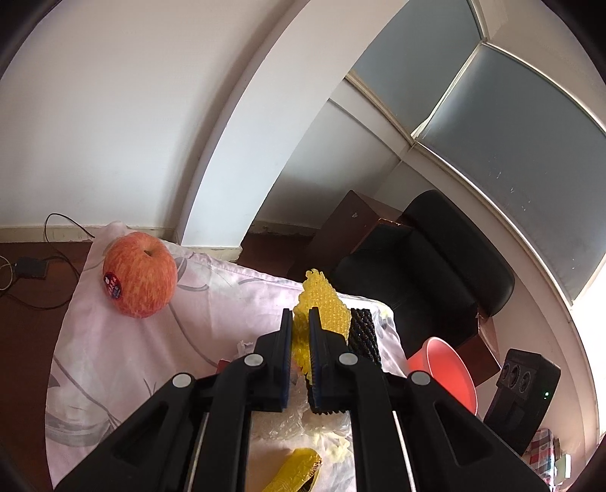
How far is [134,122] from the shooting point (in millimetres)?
481

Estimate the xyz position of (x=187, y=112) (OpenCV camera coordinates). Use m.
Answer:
(-0.352, -0.449, 0.559)

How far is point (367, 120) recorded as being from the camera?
104.4cm

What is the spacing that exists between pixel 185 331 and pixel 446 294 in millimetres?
1182

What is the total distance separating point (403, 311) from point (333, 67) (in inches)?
35.47

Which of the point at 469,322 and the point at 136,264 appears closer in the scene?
the point at 136,264

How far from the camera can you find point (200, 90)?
20.60 inches

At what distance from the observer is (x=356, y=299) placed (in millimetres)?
408

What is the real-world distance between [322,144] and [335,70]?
1.709ft

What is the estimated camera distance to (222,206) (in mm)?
796

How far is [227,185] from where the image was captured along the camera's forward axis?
29.18 inches

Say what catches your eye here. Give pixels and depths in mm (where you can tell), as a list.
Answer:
- black chair (424,265): 1100 mm
- yellow foam fruit net (322,300)
- red bin (447,371): 448 mm
- apple (139,274): 165 mm

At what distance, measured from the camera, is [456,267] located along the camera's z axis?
1.04 metres

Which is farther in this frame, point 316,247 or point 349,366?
point 316,247

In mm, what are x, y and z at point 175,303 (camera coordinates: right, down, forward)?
(-142, 53, 235)

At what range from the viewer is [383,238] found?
3.262 ft

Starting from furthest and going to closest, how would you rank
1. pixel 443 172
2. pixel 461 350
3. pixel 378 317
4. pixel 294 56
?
pixel 443 172, pixel 461 350, pixel 294 56, pixel 378 317

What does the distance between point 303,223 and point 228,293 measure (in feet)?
4.15
